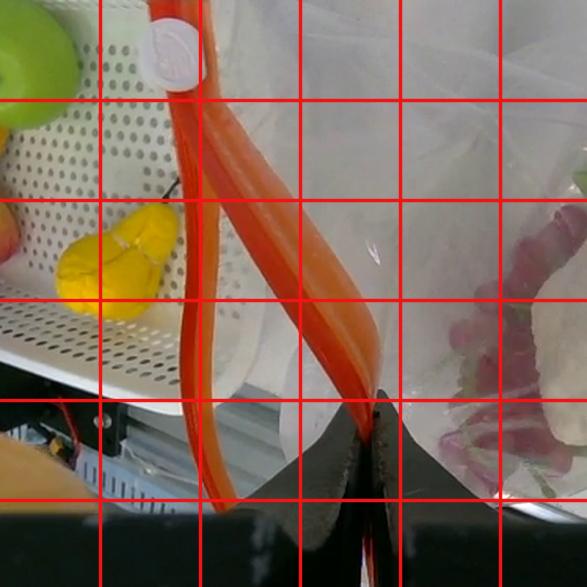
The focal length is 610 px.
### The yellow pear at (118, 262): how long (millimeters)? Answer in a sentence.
The true length of the yellow pear at (118, 262), not its pixel size, is 81 mm.

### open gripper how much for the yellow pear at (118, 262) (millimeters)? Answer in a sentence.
The physical width of the yellow pear at (118, 262) comes out to 57 mm.

